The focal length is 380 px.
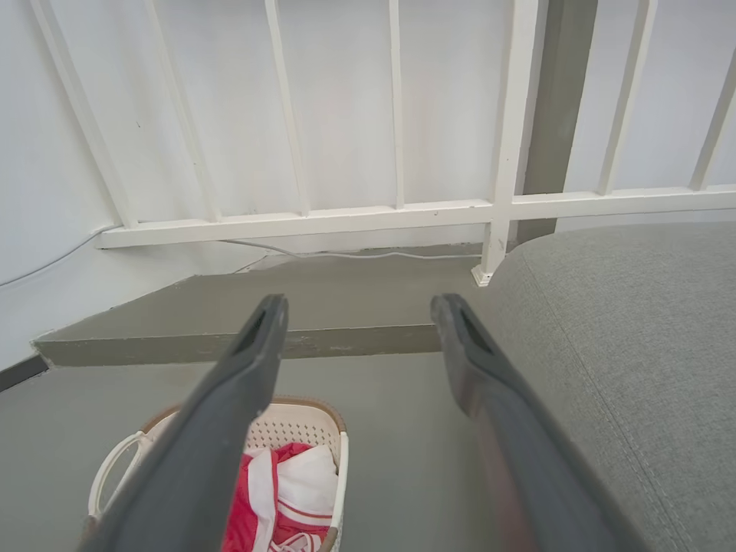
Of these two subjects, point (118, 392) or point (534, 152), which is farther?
point (534, 152)

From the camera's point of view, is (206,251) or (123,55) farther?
(206,251)

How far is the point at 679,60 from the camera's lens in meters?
0.714

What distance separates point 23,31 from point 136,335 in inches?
23.38

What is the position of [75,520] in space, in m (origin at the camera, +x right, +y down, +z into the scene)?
(-0.437, 0.367, 0.523)

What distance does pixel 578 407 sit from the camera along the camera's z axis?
0.296 metres

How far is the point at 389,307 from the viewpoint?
79.7 centimetres

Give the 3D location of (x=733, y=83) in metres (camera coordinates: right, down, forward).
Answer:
(0.640, -0.338, 0.651)

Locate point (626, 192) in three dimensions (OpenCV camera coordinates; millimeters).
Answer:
(515, -167, 760)

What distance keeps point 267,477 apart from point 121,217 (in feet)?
2.089

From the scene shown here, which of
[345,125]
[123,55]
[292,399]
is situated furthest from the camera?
[345,125]

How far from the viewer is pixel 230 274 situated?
969 mm

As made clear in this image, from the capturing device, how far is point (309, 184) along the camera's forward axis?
3.272 ft

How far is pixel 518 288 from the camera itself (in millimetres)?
438

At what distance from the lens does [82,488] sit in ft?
1.854

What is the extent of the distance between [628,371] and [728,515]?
107mm

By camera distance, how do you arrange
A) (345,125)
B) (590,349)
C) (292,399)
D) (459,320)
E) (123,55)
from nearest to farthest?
(459,320)
(590,349)
(292,399)
(123,55)
(345,125)

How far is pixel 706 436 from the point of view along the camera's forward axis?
0.232 m

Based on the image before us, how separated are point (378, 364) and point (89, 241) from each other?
678mm

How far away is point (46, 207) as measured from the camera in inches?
27.76

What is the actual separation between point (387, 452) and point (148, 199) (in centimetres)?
74.6

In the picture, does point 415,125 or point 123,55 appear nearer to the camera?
point 123,55

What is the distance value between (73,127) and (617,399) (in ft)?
3.100
